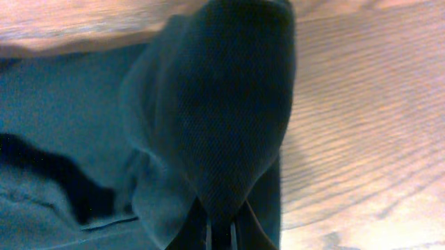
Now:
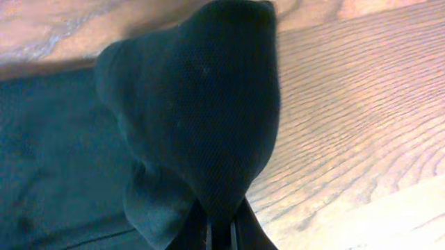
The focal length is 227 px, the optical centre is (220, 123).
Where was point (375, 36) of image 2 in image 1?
out of view
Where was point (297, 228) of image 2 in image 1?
[377, 215]
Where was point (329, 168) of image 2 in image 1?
[419, 157]
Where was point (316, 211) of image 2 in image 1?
[398, 201]
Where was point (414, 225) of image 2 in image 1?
out of view
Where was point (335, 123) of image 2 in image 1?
[432, 110]
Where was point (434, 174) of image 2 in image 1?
out of view
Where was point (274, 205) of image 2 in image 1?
[357, 189]
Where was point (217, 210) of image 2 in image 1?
on the gripper
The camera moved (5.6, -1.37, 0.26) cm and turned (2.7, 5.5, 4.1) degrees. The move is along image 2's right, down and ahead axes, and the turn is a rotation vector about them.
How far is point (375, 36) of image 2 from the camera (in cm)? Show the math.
Match in image 1: out of view, so can't triangulate
Depth by eye ≈ 20.6 cm
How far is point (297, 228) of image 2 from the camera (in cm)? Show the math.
Match in image 1: (377, 215)
Lens distortion: small
Corrected for the turn = (377, 215) rotated by (-2.7, -5.5, -4.1) degrees = (355, 211)
Disparity in x = 355 - 297 = 58 px
Pixels from centre = 355 - 220 = 135 px
Depth = (focal length × move right - pixels from centre × move ahead) / disparity = (227 × 5.6 - 135 × 0.26) / 58 = (1271.2 - 35.1) / 58 = 1236.1 / 58 = 21.3 cm
